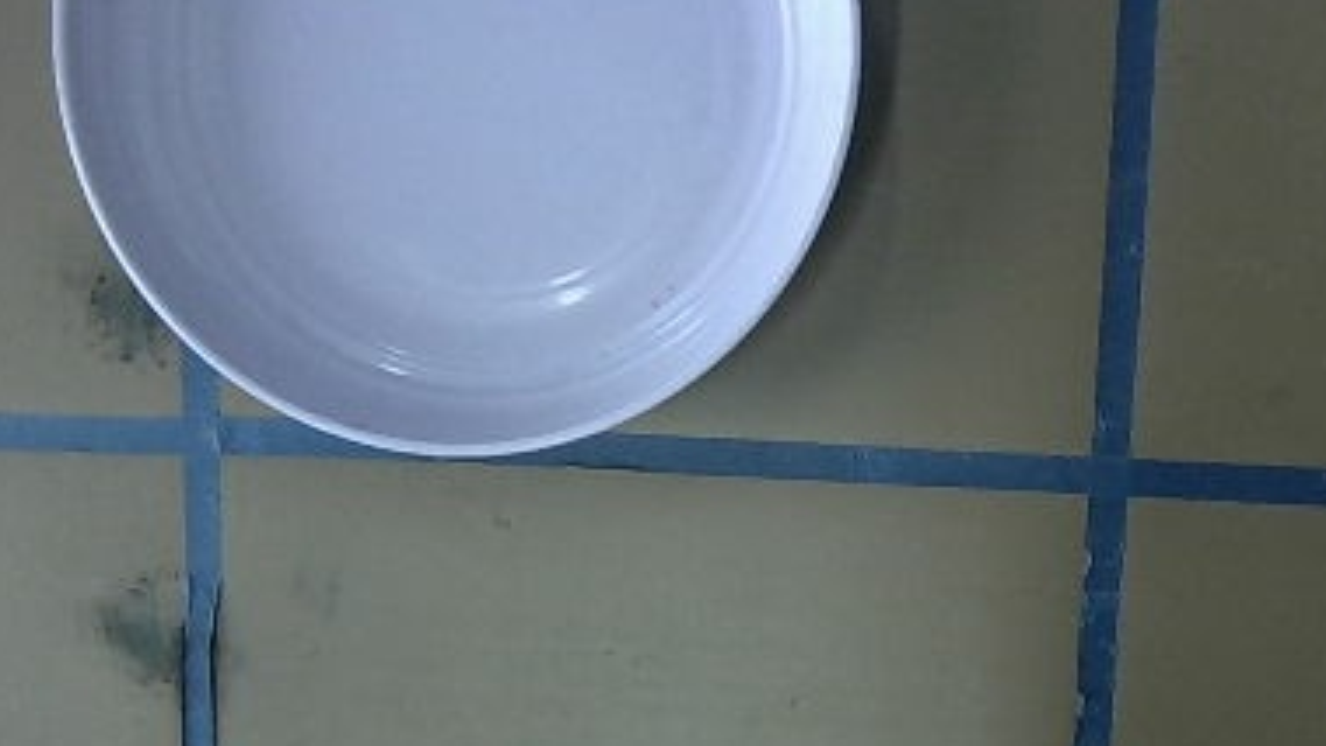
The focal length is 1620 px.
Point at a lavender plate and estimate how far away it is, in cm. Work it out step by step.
Location: (456, 40)
Edge pixels: (54, 66), (858, 66)
Size in pixels = 858 - 54 = 804 px
True size: about 19.9 cm
Distance from the camera = focal length * true size / size in pixels = 1620 * 19.9 / 804 = 40.1 cm
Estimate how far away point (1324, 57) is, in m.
0.400
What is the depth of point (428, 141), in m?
0.416
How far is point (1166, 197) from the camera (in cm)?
40.6
